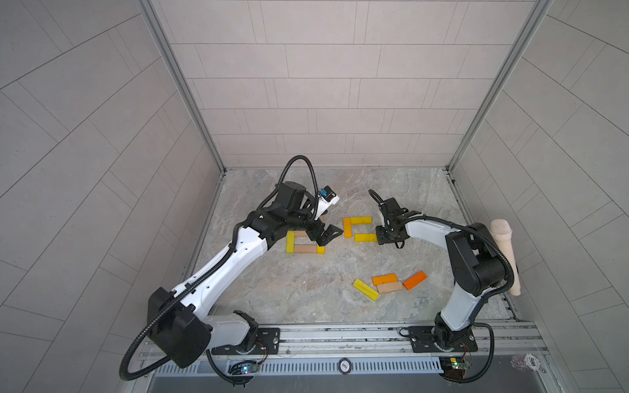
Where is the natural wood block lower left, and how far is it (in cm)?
(299, 248), 94.3 cm
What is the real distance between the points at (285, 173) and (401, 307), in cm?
60.9
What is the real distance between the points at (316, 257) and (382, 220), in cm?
32.2
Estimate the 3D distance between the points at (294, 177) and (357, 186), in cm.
31.6
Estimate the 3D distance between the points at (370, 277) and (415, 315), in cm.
18.3
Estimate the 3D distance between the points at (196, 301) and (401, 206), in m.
0.88
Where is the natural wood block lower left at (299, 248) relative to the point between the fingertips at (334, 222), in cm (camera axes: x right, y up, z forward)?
-13.2, -13.3, 20.4
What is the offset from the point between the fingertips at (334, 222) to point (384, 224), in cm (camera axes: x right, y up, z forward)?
15.9, -1.2, 2.6
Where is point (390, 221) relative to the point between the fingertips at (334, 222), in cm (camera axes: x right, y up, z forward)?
17.8, -0.3, 3.6
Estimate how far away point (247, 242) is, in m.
0.49
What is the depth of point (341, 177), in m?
1.20
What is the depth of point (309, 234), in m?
0.67
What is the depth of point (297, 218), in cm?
62.3
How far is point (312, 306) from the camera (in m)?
0.82
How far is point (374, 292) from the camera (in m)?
0.82
